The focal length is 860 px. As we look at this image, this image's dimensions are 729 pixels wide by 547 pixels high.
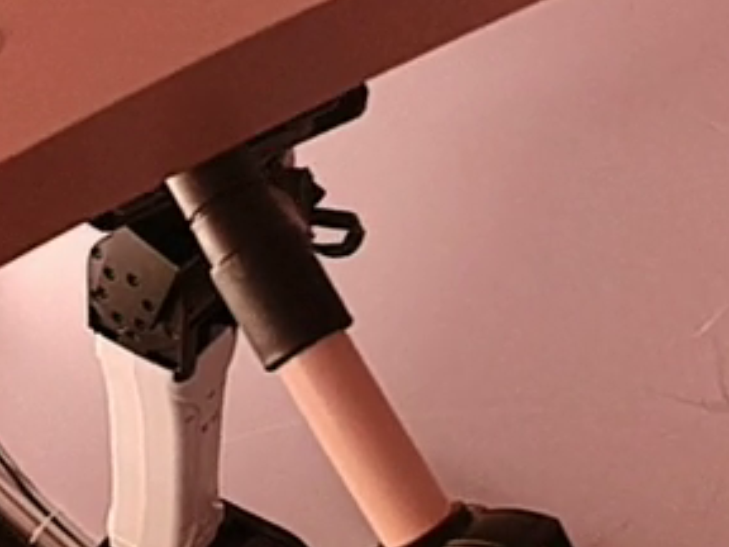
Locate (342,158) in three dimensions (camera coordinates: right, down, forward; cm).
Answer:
(-1.7, -9.2, 68.3)

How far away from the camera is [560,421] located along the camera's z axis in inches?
27.30

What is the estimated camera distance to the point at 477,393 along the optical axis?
2.297 ft

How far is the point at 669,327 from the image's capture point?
664 mm

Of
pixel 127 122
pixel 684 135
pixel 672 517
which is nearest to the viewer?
pixel 127 122

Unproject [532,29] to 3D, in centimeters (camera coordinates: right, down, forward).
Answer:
(13.0, -18.9, 63.9)

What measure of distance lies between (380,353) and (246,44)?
573 millimetres

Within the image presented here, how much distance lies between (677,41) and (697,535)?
42.1 centimetres

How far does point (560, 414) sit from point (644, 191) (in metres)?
0.195

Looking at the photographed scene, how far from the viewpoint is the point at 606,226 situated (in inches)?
25.92

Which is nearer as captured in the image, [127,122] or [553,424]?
[127,122]

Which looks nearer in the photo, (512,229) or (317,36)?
(317,36)

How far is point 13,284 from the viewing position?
736 mm

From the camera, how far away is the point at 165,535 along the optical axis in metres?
0.485

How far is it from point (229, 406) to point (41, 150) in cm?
61.3

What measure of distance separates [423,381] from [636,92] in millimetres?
289

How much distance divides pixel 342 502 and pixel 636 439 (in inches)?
10.05

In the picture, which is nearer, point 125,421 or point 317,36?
point 317,36

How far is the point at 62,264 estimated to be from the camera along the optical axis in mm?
723

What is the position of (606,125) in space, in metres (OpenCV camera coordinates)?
(0.188, -0.114, 0.644)

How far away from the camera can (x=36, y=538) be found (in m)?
0.763

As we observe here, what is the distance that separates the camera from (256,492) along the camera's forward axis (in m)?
0.744

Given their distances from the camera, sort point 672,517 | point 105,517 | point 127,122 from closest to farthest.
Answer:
point 127,122 → point 672,517 → point 105,517
